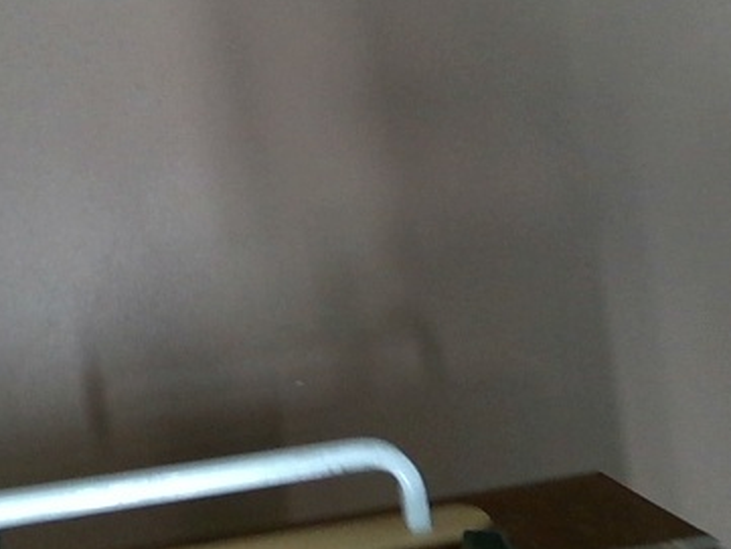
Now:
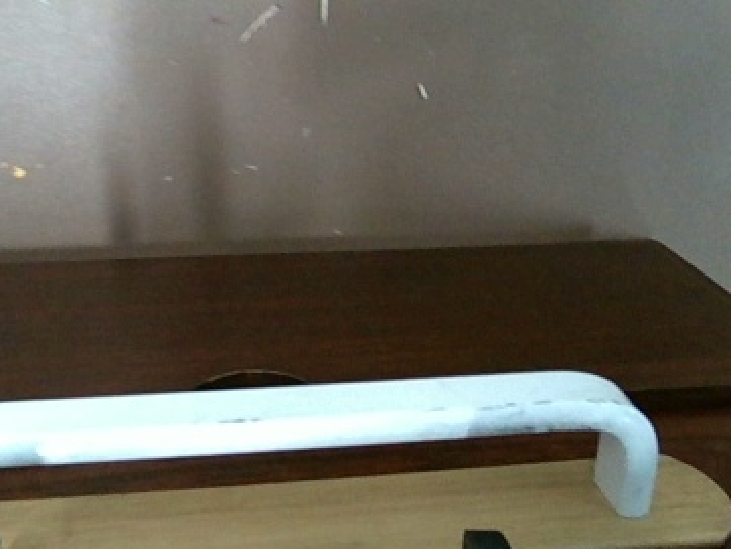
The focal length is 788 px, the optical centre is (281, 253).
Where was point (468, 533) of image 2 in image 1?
on the gripper
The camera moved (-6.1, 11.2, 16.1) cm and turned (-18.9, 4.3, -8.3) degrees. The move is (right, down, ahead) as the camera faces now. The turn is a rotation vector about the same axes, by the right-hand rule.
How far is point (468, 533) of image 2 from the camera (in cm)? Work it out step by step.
In image 1: it moves with the camera, so can't triangulate
Depth: about 14.4 cm
